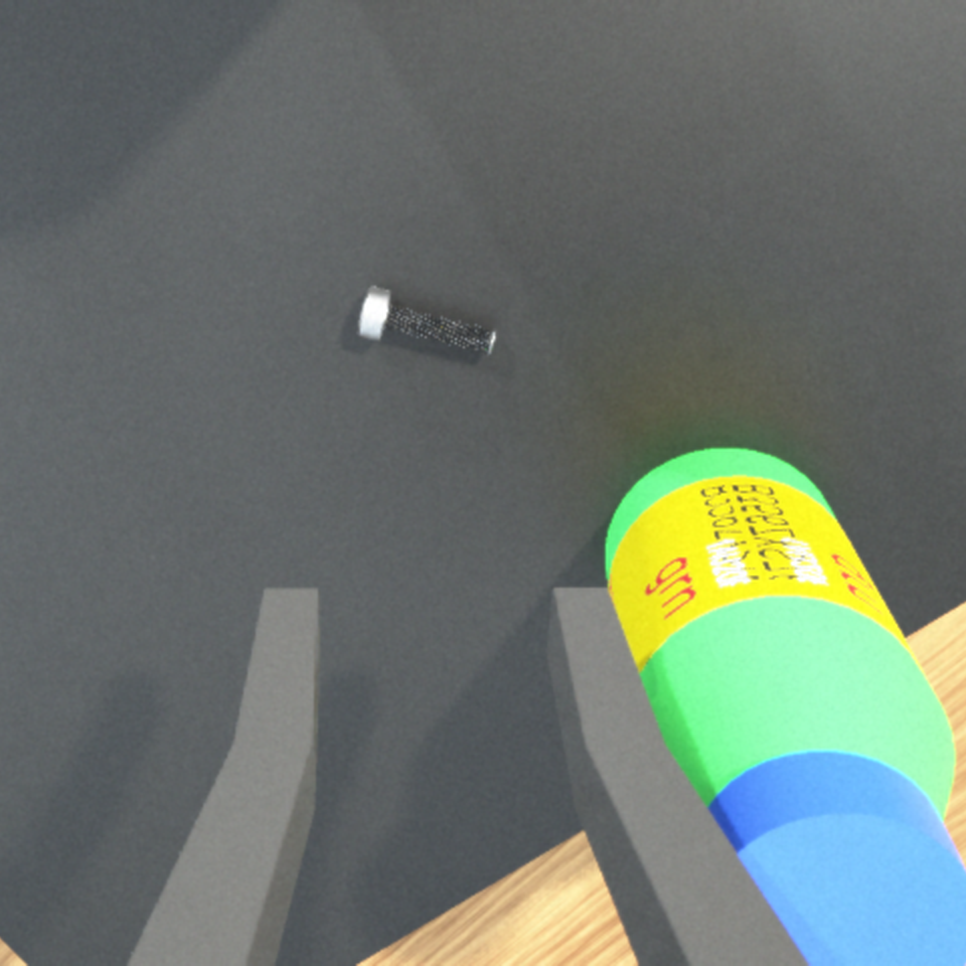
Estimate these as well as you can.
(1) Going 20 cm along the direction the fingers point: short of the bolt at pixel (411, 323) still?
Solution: Nope.
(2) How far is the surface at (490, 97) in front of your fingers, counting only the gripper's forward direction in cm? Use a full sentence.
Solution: Counting only the direction the gripper points, the surface at (490, 97) is ahead of the jaw tips by 8.9 cm.
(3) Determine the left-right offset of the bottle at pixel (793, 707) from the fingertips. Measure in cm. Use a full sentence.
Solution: The horizontal offset in the image from the tool tip to the bottle at pixel (793, 707) is 4.5 cm to the right.
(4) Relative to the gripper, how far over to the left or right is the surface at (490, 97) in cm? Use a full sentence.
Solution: The lateral shift required before the jaws line up with the surface at (490, 97) is 1.2 cm to the right.
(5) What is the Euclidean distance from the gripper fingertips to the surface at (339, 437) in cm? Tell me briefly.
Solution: Distance from the fingertips to the surface at (339, 437): 8.1 cm.
